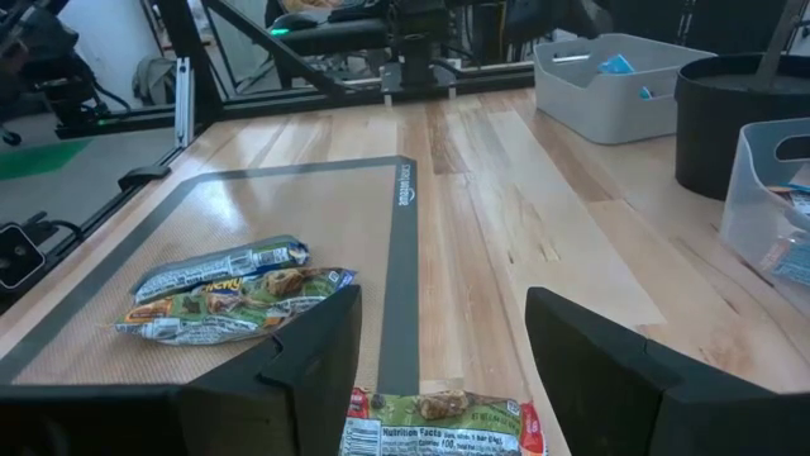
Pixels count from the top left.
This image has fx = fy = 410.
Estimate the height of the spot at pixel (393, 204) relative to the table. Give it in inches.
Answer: 0.0 inches.
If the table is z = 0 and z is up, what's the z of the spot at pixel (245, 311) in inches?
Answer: 0.9 inches.
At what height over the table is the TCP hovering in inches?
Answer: 5.2 inches.
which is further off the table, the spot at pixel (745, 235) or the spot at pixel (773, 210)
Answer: The spot at pixel (773, 210).
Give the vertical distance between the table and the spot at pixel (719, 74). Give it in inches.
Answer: 3.4 inches.
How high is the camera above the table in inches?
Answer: 8.2 inches.
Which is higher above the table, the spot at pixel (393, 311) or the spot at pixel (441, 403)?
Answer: The spot at pixel (441, 403).
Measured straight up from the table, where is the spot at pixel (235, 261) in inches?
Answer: 1.0 inches.
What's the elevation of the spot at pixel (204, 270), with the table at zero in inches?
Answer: 1.0 inches.
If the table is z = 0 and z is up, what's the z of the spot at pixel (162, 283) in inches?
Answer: 1.0 inches.
